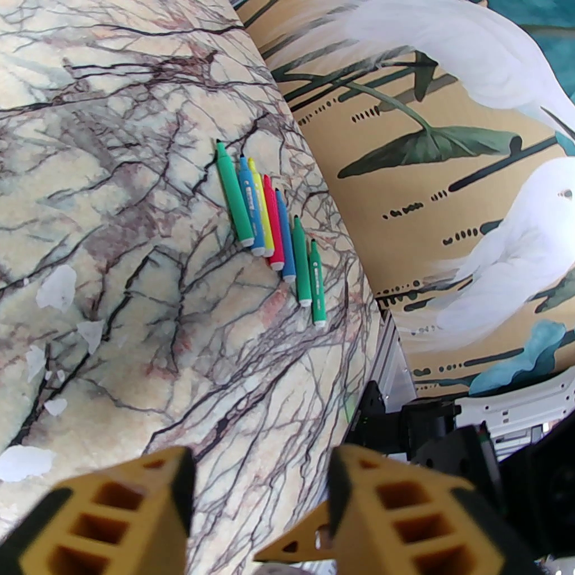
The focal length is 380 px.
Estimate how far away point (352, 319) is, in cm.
57.1
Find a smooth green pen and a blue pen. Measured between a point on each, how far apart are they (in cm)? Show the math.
Smooth green pen: at (316, 270), depth ≈ 48.5 cm
Blue pen: at (289, 264), depth ≈ 43.1 cm
Gap in the image plane ≈ 4.0 cm
Depth gap = 48.5 - 43.1 = 5.4 cm
Distance = √(gap in the image plane² + depth gap²) = √(4.0² + 5.4²) = 6.7 cm
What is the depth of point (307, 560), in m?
0.10
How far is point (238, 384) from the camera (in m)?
0.33
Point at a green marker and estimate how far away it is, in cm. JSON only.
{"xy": [299, 236], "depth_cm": 46.8}
